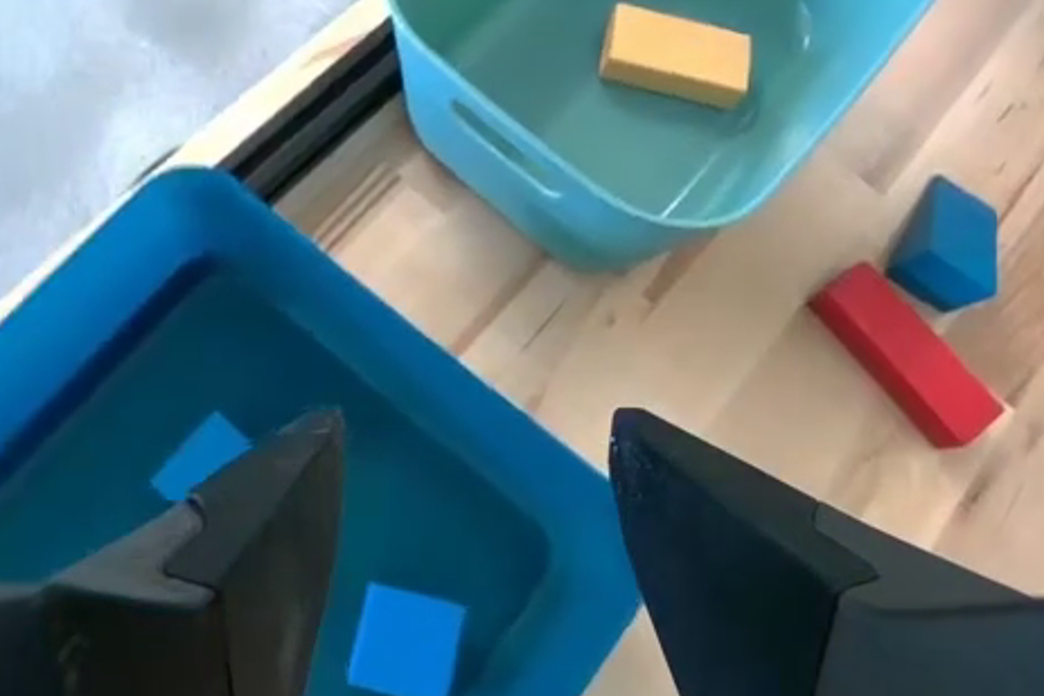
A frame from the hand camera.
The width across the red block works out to 1.1 in.
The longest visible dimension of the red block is 3.0 in.
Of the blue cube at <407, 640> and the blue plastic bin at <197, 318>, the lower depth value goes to the blue cube.
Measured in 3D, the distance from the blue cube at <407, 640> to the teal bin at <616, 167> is 7.9 in.
